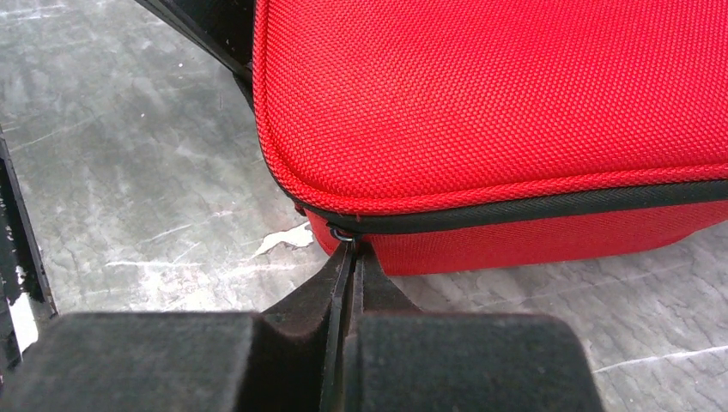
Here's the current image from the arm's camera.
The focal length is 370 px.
whether the surface at (58, 104) is farther from the viewer than the surface at (621, 365) Answer: yep
depth of the surface at (52, 93) relative to the surface at (497, 262), how much more
(Unit: meters) Just the number. Answer: 0.070
please estimate depth for the surface at (325, 318)
(Unit: meters) Just the number. Answer: 0.075
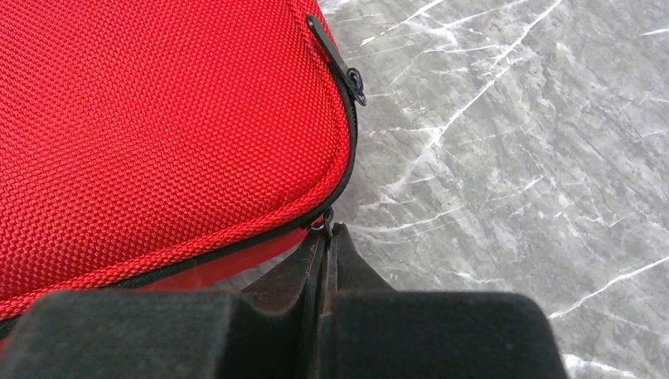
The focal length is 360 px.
whether the surface at (49, 225) is farther from the viewer than the surface at (625, 240) Answer: nope
please estimate depth for the surface at (39, 143)
(Unit: meters) Just the number. Answer: 0.139
